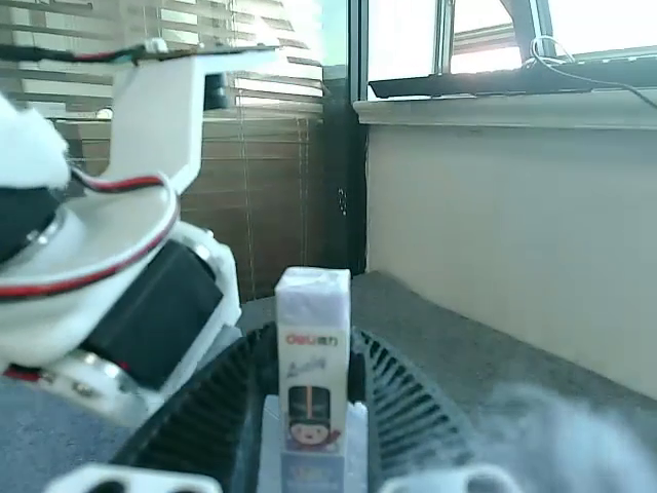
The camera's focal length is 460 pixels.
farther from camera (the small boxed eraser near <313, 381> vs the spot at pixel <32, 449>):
the spot at pixel <32, 449>
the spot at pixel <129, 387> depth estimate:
101 mm
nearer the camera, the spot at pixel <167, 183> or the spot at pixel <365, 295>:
the spot at pixel <167, 183>
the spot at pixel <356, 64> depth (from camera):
689 mm
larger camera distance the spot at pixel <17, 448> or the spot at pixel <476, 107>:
the spot at pixel <476, 107>
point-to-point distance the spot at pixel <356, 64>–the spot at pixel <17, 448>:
608 mm
